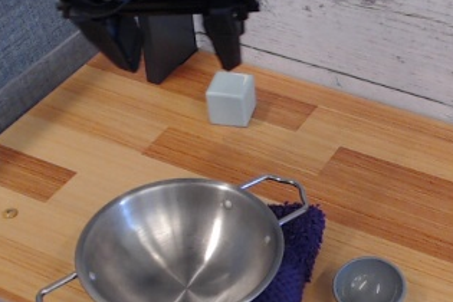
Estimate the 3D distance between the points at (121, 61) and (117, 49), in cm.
1.2
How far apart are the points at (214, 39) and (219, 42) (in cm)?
0.3
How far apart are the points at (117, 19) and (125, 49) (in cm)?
1.6
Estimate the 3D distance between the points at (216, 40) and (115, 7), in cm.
5.1
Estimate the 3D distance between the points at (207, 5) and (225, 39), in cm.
2.0
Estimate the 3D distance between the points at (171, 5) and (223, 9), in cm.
2.9
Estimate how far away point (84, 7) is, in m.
0.422
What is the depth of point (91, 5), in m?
0.422
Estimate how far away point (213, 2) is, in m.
0.415
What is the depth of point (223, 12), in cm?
41.3
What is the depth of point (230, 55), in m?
0.445
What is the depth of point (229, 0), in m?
0.414
